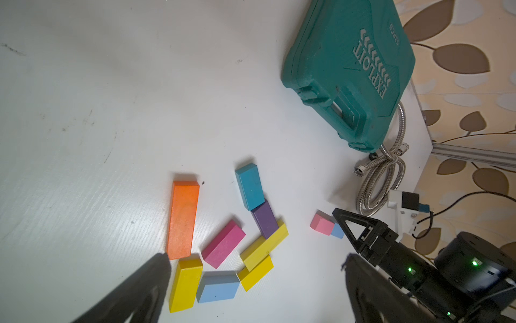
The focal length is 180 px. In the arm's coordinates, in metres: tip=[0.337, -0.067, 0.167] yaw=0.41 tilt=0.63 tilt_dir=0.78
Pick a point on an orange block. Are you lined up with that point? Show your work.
Orange block: pixel (185, 190)
Where the gripper would land, going straight down: (186, 178)
Gap right in the picture ≈ -0.005 m
Gap up in the picture ≈ -0.009 m
Picture right, in the arm's axes = (cos(yaw), sin(yaw)) = (cos(0.41), sin(0.41)) = (0.917, 0.399)
Picture up, in the arm's axes = (-sin(yaw), cos(yaw)) = (-0.399, 0.917)
Move = gap right × picture right + gap up × picture up = -0.005 × (0.917, 0.399) + (-0.009) × (-0.399, 0.917) = (-0.001, -0.010) m
Target = tip + move = (0.337, -0.067) + (-0.001, -0.010) = (0.336, -0.077) m
Length of the move = √((-0.001)² + (-0.010)²) = 0.010 m
Lined up (within 0.02 m)? 0.010 < 0.02, so yes
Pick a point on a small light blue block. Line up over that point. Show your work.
Small light blue block: pixel (217, 287)
Where the gripper would land, going straight down: (186, 178)
Gap right in the picture ≈ 0.027 m
Gap up in the picture ≈ -0.162 m
Picture right, in the arm's axes = (cos(yaw), sin(yaw)) = (cos(0.41), sin(0.41)) = (0.917, 0.399)
Picture up, in the arm's axes = (-sin(yaw), cos(yaw)) = (-0.399, 0.917)
Move = gap right × picture right + gap up × picture up = 0.027 × (0.917, 0.399) + (-0.162) × (-0.399, 0.917) = (0.089, -0.138) m
Target = tip + move = (0.337, -0.067) + (0.089, -0.138) = (0.426, -0.205) m
Length of the move = √(0.089² + (-0.138)²) = 0.164 m
Lined up already (within 0.02 m)? 0.164 ≥ 0.02, so no
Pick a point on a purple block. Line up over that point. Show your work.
Purple block: pixel (262, 213)
Where the gripper would land, going straight down: (186, 178)
Gap right in the picture ≈ 0.104 m
Gap up in the picture ≈ -0.072 m
Picture right, in the arm's axes = (cos(yaw), sin(yaw)) = (cos(0.41), sin(0.41)) = (0.917, 0.399)
Picture up, in the arm's axes = (-sin(yaw), cos(yaw)) = (-0.399, 0.917)
Move = gap right × picture right + gap up × picture up = 0.104 × (0.917, 0.399) + (-0.072) × (-0.399, 0.917) = (0.124, -0.025) m
Target = tip + move = (0.337, -0.067) + (0.124, -0.025) = (0.461, -0.092) m
Length of the move = √(0.124² + (-0.025)²) = 0.126 m
Lined up already (within 0.02 m)? 0.126 ≥ 0.02, so no
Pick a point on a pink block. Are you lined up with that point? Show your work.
Pink block: pixel (215, 252)
Where the gripper would land, going straight down: (186, 178)
Gap right in the picture ≈ 0.027 m
Gap up in the picture ≈ -0.106 m
Picture right, in the arm's axes = (cos(yaw), sin(yaw)) = (cos(0.41), sin(0.41)) = (0.917, 0.399)
Picture up, in the arm's axes = (-sin(yaw), cos(yaw)) = (-0.399, 0.917)
Move = gap right × picture right + gap up × picture up = 0.027 × (0.917, 0.399) + (-0.106) × (-0.399, 0.917) = (0.067, -0.086) m
Target = tip + move = (0.337, -0.067) + (0.067, -0.086) = (0.404, -0.153) m
Length of the move = √(0.067² + (-0.086)²) = 0.109 m
Lined up (within 0.02 m)? 0.109 ≥ 0.02, so no
